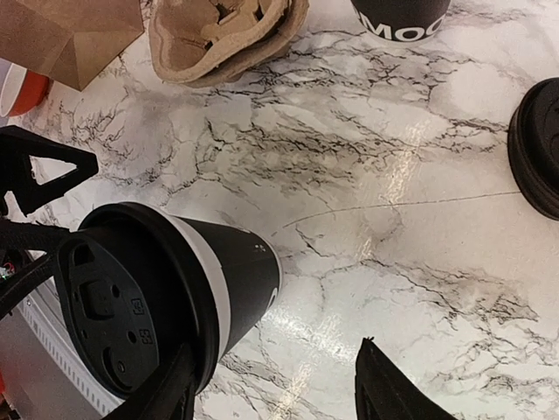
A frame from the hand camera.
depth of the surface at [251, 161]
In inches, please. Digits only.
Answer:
8.5
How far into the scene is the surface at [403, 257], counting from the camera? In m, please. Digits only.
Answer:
0.176
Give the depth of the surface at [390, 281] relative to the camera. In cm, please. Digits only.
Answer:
17.8
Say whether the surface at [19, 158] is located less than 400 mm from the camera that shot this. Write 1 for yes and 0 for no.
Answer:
1
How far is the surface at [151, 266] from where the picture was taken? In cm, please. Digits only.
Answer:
9.1
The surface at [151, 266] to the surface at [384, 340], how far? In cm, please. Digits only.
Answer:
15.7
